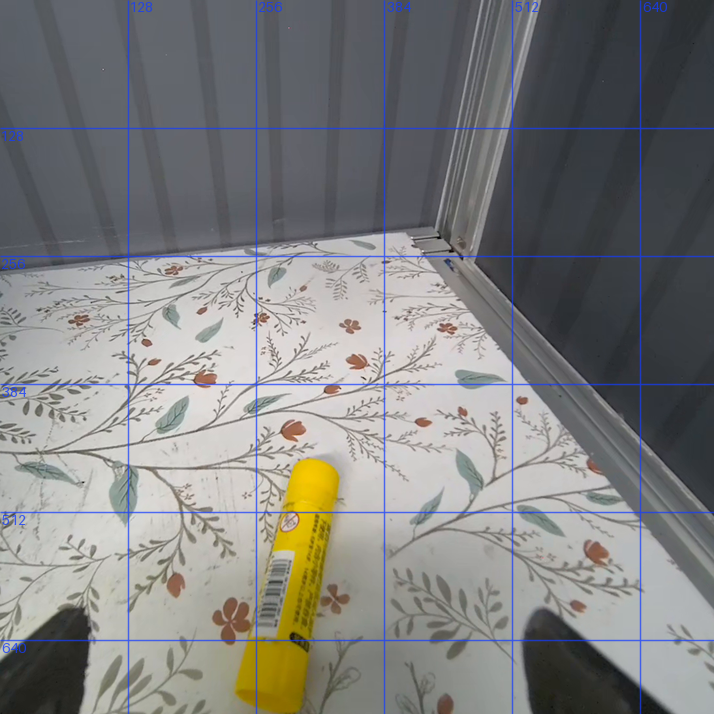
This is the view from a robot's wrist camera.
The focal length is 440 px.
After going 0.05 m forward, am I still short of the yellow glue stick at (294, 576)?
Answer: yes
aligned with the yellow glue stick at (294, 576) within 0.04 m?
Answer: no
